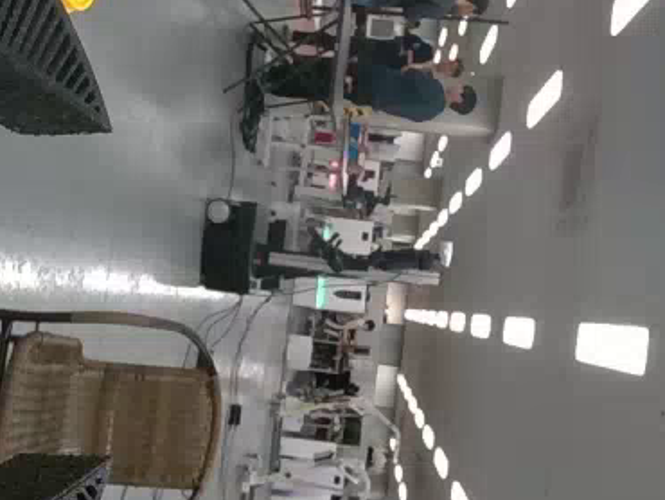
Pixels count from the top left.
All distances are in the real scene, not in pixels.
How far is the spot at <378, 387> from the spot at <637, 71>? Use a full sentence.
The real-world distance between the spot at <378, 387> and the spot at <637, 71> is approximately 5.47 m.
I need the actual distance from the spot at <344, 371> to the spot at <209, 204>, not the on-screen one. Use a full sentence.
The straight-line distance between the spot at <344, 371> and the spot at <209, 204> is 4.68 m.
distance from the spot at <20, 186> to the spot at <18, 351>? Use a full sentence.
From the spot at <20, 186> to the spot at <18, 351> it is 0.93 m.
Which one is closer up, the spot at <209, 204> or the spot at <20, 186>? Use a full sentence.
Between the spot at <20, 186> and the spot at <209, 204>, the nearer to the camera turns out to be the spot at <20, 186>.
I wonder if the spot at <18, 351> is further away from the camera than the spot at <344, 371>.
No.
